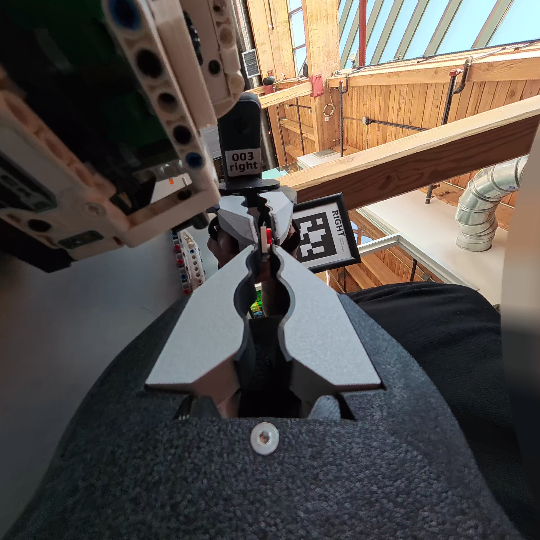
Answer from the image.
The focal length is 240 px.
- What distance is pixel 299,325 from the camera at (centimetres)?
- 8.2 centimetres
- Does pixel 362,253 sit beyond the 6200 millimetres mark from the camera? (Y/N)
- N
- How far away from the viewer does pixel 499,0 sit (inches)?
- 111.8 inches
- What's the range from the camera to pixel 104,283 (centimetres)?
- 12.3 centimetres
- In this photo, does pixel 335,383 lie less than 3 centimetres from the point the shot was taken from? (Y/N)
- N
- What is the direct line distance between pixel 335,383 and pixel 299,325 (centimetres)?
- 2.3 centimetres
